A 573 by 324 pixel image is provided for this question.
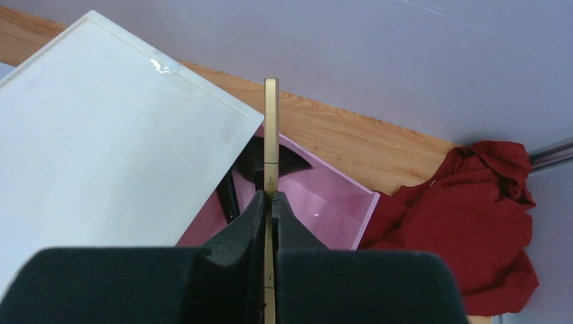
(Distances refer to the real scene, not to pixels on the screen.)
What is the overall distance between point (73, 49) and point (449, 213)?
524 millimetres

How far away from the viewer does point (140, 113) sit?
0.22 meters

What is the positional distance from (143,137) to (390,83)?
37.7cm

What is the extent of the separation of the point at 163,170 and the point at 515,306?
0.59 metres

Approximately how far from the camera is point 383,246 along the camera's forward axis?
442mm

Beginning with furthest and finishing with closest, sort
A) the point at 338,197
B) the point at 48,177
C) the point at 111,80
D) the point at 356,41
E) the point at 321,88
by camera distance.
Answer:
the point at 321,88 > the point at 356,41 > the point at 338,197 > the point at 111,80 > the point at 48,177

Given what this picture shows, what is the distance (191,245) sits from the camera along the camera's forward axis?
0.26 metres

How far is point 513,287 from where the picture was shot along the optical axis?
0.47 metres

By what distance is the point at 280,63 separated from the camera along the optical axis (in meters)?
0.47

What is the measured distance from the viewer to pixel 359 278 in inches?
1.24

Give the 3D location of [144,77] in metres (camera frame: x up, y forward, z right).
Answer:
(0.065, 0.228, -0.110)

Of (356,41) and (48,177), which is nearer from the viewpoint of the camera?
(48,177)

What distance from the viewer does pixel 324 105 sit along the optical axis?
538 millimetres

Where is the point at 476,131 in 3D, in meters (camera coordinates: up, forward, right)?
(0.052, 0.517, 0.344)

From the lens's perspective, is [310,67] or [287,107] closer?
[310,67]

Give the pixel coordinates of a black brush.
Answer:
(260,163)

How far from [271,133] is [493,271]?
0.55 metres

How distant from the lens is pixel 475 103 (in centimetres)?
45.6

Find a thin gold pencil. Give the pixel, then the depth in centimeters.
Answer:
(270,135), 13.2 centimeters
